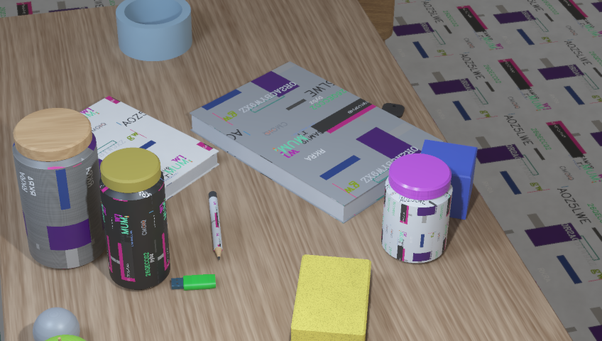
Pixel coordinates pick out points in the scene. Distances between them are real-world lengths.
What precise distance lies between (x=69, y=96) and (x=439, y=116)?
1.664m

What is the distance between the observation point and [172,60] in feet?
4.830

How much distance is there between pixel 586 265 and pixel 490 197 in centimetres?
29.6

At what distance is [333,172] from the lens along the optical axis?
4.056 ft

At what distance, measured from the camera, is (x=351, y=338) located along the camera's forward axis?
3.386 ft

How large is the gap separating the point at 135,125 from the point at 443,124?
1681 mm

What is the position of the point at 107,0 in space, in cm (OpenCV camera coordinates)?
(-58.6, -51.5, 341.1)

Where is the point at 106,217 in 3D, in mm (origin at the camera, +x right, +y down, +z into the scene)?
(-185, 45, 1070)

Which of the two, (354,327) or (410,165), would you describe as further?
(410,165)

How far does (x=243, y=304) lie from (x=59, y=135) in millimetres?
241

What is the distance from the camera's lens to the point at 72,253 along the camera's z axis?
112.2cm

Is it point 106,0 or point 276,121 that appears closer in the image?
point 276,121

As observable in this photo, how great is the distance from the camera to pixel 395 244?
3.746 ft

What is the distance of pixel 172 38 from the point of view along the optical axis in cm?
145.9

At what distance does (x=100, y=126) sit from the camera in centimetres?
131.2

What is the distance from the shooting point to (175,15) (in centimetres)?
151.6
